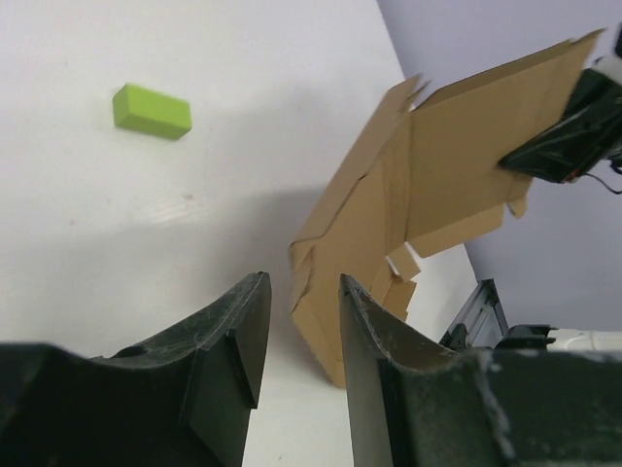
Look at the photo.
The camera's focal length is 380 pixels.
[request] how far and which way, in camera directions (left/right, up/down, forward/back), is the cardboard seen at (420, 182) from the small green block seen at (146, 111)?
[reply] Right by 22.1 centimetres, down by 4.2 centimetres and forward by 7.4 centimetres
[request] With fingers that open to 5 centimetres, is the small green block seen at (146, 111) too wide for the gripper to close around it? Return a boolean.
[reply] False
